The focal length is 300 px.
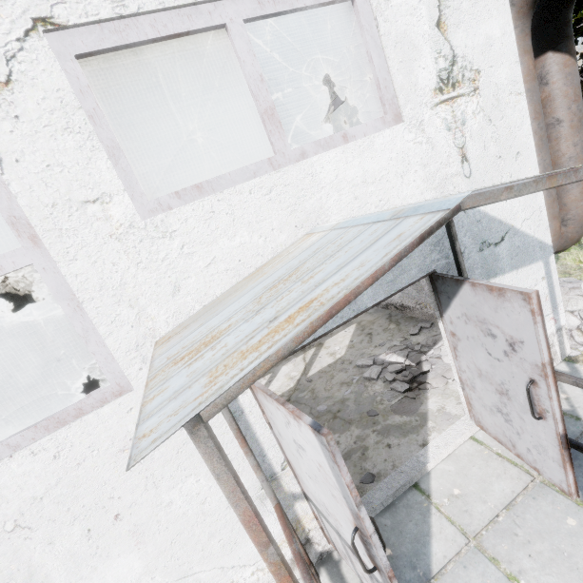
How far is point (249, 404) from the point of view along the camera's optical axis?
2.81 meters

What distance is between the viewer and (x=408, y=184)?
319cm

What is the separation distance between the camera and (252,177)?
2.64 m

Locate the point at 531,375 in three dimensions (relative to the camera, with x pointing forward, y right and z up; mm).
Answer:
(2666, 2102, -735)

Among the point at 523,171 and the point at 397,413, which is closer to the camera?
the point at 523,171

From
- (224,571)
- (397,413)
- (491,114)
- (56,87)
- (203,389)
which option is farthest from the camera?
(397,413)

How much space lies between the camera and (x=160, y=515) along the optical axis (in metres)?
2.63

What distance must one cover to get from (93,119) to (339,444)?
476cm

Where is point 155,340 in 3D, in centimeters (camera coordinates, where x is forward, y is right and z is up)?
(247, -110, -39)

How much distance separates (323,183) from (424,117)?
139 cm

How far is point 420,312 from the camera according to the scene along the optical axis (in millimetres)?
6968

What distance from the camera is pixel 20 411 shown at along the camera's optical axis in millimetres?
7655

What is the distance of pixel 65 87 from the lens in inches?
82.3

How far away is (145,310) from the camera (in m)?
2.42

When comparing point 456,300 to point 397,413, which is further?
point 397,413

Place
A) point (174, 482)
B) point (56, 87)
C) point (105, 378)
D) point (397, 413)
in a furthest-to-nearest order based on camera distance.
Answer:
1. point (105, 378)
2. point (397, 413)
3. point (174, 482)
4. point (56, 87)

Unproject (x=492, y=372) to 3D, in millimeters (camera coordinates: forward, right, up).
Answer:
(3164, 2088, -843)

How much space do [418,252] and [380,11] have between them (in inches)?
91.5

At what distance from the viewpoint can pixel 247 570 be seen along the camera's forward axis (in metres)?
2.99

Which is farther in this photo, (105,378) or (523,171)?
(105,378)

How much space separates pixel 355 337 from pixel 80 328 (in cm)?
613

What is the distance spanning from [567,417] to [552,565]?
1.79 m

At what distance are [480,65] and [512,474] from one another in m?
4.53
